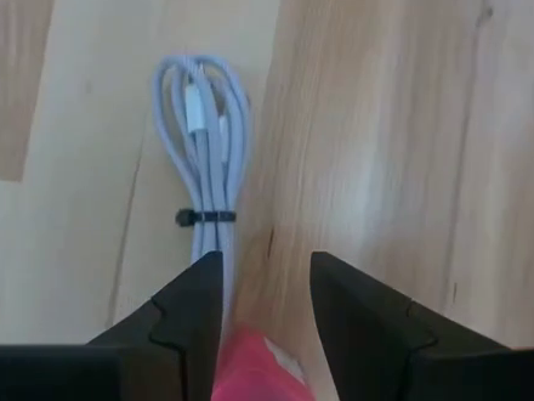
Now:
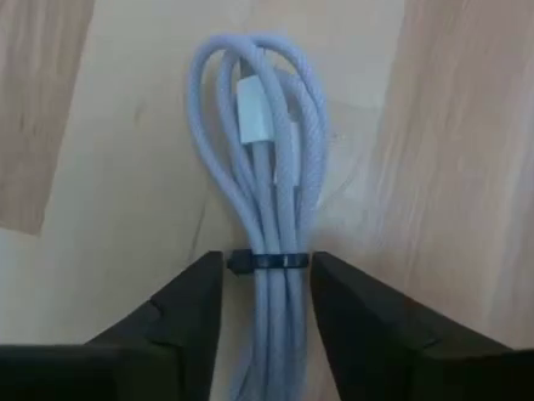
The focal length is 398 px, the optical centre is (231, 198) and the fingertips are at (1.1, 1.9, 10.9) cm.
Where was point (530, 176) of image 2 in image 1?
[386, 127]
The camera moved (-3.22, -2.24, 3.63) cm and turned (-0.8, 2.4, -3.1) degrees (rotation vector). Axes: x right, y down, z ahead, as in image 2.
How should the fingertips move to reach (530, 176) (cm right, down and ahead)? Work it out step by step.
Match in image 1: (386, 127)
Lens distortion: small
Corrected for the turn = (386, 127) rotated by (0.8, -2.4, 3.1) degrees = (371, 130)
Shift in x = 371 - 530 = -159 px
Pixels from centre = 371 - 231 = 140 px
Depth = (focal length * move right - pixels from centre * move ahead) / shift = (398 * (-3.22) - 140 * 3.63) / (-159) = (-1281.56 - 508.2) / (-159) = -1789.76 / (-159) = 11.3 cm
Right of the camera = (x - centre x) * depth / focal length = (530 - 231) * 11.3 / 398 = 8.5 cm
Down from the camera = (y - centre y) * depth / focal length = (176 - 198) * 11.3 / 398 = -0.6 cm
From the fingertips = (right, down, depth) - fingertips = (8.5, -0.6, 11.3) - (1.1, 1.9, 10.9) = (7.4, -2.5, 0.4) cm
Would closing now pinch that exact spot? no
